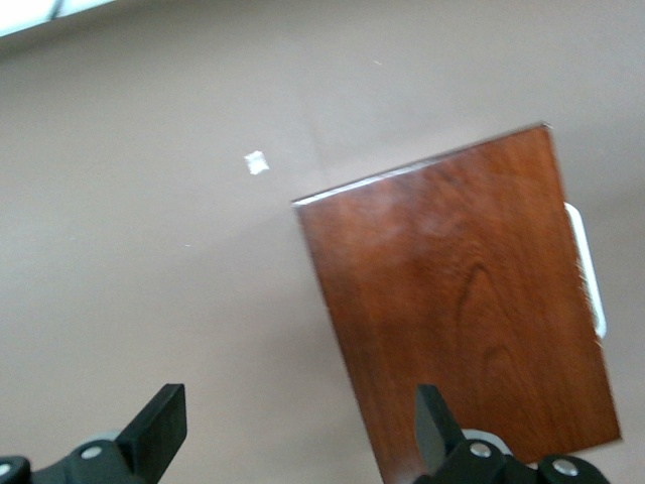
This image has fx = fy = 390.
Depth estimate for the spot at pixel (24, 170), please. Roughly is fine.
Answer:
Roughly 0.60 m.
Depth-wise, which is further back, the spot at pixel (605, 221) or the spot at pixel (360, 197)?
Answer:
The spot at pixel (605, 221).
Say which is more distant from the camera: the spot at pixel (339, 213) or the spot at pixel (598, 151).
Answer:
The spot at pixel (598, 151).
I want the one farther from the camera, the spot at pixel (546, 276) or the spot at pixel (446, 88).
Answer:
The spot at pixel (446, 88).
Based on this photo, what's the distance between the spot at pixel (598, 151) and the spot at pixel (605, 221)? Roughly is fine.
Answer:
Roughly 0.10 m.
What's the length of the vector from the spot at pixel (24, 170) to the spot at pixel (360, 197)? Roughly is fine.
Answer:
Roughly 0.55 m.
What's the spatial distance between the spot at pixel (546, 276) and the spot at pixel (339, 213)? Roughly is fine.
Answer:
Roughly 0.22 m.
